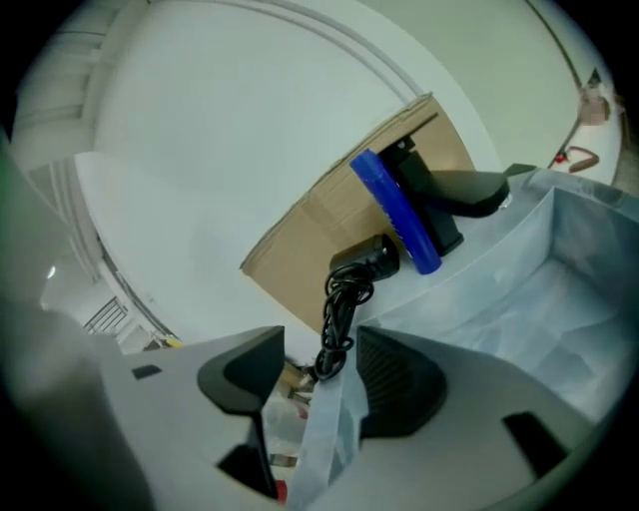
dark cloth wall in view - no
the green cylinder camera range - no green cylinder in view
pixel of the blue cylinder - [396, 215]
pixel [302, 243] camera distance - 13 in
